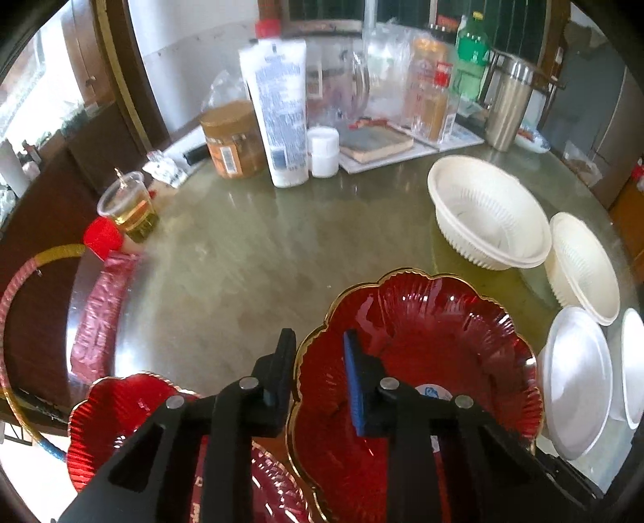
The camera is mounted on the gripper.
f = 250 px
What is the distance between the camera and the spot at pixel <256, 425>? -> The spot at pixel <256, 425> sits about 6.7 centimetres away.
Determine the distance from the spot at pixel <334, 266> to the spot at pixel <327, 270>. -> That's roughly 0.8 centimetres.
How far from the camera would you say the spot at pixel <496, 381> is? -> I'd say 13.0 centimetres.
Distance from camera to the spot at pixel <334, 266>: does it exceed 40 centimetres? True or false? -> false
